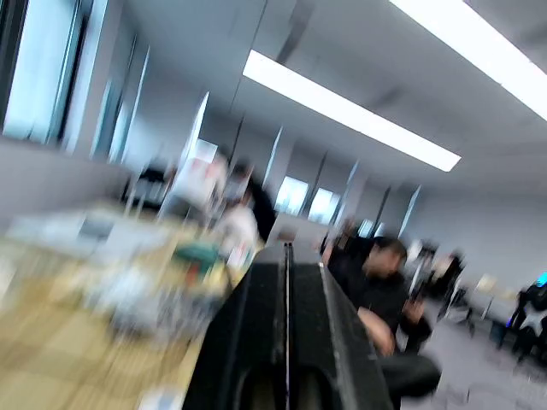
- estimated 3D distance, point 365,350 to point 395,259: 1163 mm
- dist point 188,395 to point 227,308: 19 mm
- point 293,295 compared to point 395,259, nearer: point 293,295
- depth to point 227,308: 64 mm
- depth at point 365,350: 55 mm
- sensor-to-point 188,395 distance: 52 mm
